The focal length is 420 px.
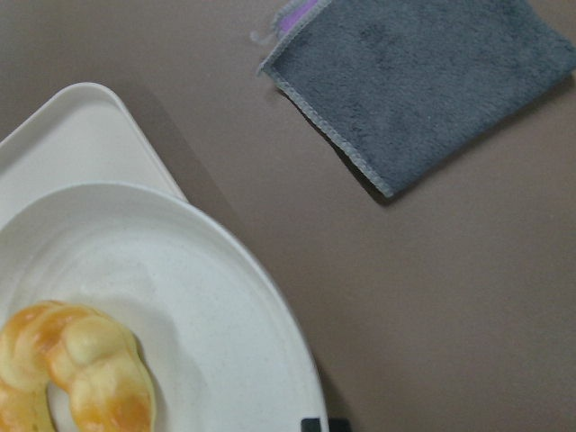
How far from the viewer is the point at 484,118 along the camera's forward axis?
0.220m

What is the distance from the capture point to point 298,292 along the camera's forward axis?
0.247 meters

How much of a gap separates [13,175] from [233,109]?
0.553 feet

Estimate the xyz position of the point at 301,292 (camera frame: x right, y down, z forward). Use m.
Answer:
(0.008, 0.046, 0.246)

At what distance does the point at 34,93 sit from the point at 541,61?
325 millimetres

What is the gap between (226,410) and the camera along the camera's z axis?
195 mm

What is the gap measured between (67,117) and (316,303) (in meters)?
0.212

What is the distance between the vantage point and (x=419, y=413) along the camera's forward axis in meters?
0.227

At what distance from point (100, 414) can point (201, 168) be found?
14.6 cm

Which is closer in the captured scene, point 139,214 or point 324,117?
point 139,214

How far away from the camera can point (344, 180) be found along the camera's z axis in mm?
245

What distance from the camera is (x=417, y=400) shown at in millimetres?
228

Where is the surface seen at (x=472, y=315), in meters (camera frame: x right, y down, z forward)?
(0.099, 0.055, 0.225)

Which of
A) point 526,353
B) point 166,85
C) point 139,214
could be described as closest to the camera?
point 139,214

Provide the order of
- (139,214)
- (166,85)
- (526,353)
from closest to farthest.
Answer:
(139,214)
(526,353)
(166,85)

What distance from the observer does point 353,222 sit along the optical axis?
24.3cm

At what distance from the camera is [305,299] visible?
0.806 ft

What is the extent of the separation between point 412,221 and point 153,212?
0.139 m

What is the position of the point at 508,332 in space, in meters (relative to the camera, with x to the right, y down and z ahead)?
(0.116, 0.063, 0.220)

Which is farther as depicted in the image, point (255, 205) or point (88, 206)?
point (255, 205)

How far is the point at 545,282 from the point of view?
21.8 centimetres

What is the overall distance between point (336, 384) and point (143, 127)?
202mm
